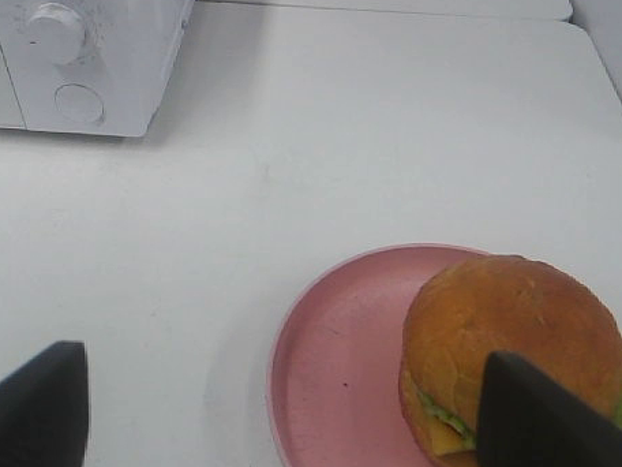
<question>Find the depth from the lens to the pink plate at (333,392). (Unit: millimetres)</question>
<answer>In camera coordinates, the pink plate at (333,392) has a depth of 390 mm.</answer>
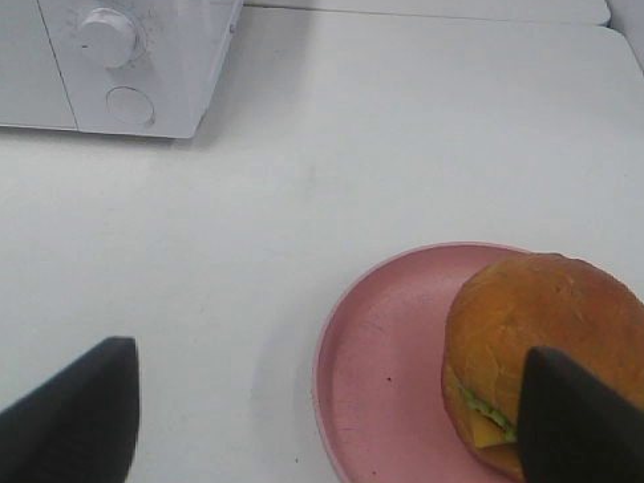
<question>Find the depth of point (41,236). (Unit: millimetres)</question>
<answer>In camera coordinates, point (41,236) has a depth of 477 mm.</answer>
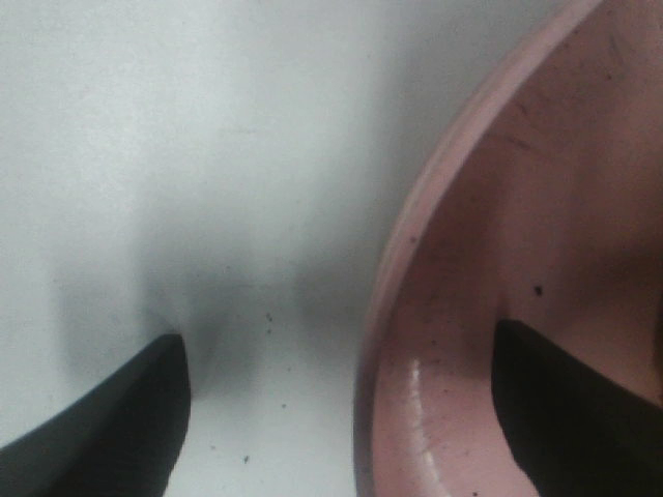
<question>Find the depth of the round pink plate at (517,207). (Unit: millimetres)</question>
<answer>In camera coordinates, the round pink plate at (517,207) has a depth of 111 mm.</answer>
